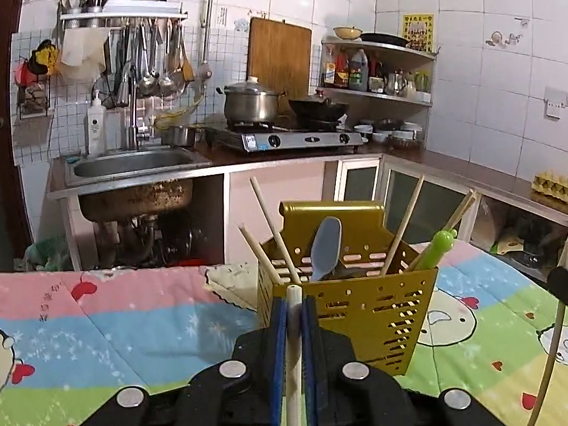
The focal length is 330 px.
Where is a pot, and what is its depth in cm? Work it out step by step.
Location: (251, 103)
Edge pixels: (225, 100), (278, 99)
Apparent size = sqrt((278 - 225)^2 + (100 - 99)^2) = 53 px
Actual size ≈ 22.8 cm
Distance = focal length * actual size / apparent size = 330 * 22.8 / 53 = 142.0 cm
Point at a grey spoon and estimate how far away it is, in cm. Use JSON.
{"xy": [326, 247], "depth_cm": 29.8}
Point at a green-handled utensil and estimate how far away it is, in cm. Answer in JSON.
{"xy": [435, 249], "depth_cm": 26.1}
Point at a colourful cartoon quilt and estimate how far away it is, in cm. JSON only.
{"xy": [27, 345], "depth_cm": 26.7}
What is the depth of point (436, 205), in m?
1.496
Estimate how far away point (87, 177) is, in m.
0.909
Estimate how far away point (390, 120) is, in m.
2.146
